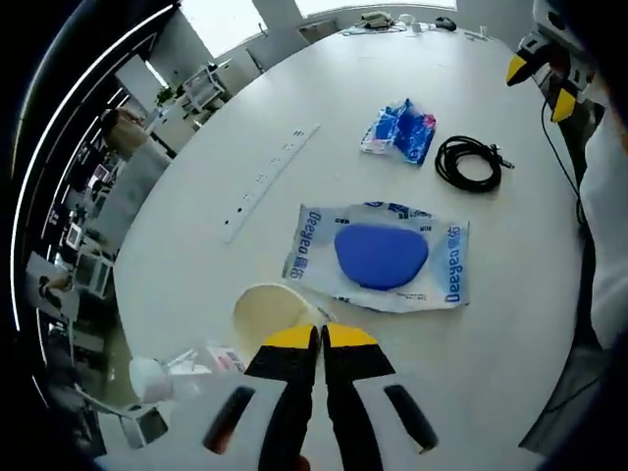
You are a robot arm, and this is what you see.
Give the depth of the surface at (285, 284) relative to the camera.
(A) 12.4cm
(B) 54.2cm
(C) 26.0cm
C
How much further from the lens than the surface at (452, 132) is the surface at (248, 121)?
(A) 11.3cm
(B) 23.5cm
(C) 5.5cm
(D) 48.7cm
B
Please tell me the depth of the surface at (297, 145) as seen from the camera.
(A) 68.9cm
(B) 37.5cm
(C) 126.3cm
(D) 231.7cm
B
